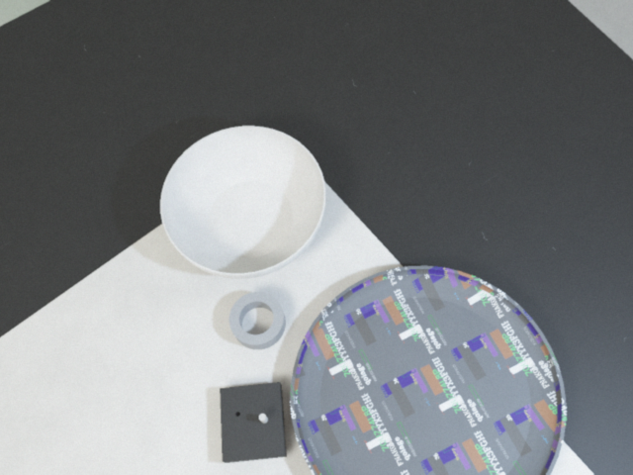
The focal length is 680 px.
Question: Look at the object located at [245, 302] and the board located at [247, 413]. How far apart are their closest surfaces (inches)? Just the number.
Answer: 1.4

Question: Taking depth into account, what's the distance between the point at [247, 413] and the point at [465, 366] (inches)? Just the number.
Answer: 7.8

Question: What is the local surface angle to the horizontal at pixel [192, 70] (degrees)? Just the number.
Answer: 0

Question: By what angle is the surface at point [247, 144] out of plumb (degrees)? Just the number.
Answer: 30

